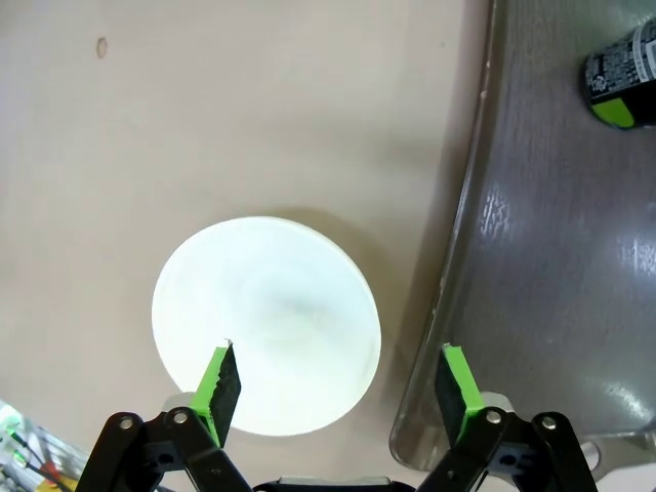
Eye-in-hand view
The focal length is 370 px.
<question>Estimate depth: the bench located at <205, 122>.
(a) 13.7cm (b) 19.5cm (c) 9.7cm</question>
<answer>b</answer>
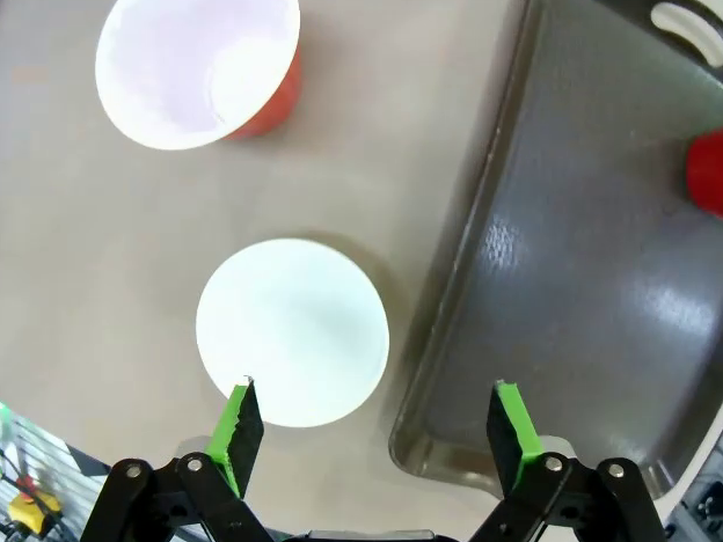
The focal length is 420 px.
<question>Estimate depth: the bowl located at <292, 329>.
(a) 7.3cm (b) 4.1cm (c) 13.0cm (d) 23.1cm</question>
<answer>d</answer>
